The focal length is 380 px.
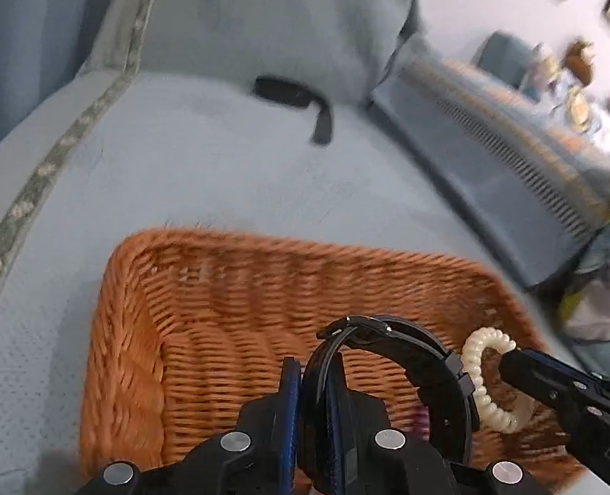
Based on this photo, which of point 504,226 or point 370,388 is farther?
point 504,226

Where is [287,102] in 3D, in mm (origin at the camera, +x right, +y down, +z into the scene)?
(-41, -328, 806)

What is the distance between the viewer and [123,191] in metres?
0.356

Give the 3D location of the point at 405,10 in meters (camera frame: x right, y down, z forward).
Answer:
(0.286, -0.702, 0.920)

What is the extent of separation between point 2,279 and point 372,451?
0.946 feet

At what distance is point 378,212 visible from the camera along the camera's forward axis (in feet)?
1.579

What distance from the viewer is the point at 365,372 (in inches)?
9.54

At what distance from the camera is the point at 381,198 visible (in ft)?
1.711

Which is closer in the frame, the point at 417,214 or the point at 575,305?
the point at 575,305

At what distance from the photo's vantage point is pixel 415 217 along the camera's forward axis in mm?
511

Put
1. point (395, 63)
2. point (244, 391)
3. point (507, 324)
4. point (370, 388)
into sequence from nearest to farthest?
point (244, 391)
point (370, 388)
point (507, 324)
point (395, 63)

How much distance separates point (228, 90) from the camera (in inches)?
30.92

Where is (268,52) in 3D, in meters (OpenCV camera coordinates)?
(-0.093, -0.493, 0.859)

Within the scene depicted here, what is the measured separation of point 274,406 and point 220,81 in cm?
90.1

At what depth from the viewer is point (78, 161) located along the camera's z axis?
382 millimetres

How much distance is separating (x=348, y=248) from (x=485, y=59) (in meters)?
1.289

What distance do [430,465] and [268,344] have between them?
0.593 feet

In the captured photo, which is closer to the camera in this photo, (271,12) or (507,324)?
(507,324)

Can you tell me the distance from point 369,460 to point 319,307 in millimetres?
187

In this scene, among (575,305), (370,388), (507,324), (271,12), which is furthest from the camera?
(271,12)

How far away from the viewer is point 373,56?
0.928m

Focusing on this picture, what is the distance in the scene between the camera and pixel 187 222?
341mm

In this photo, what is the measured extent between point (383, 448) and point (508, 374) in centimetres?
12.6
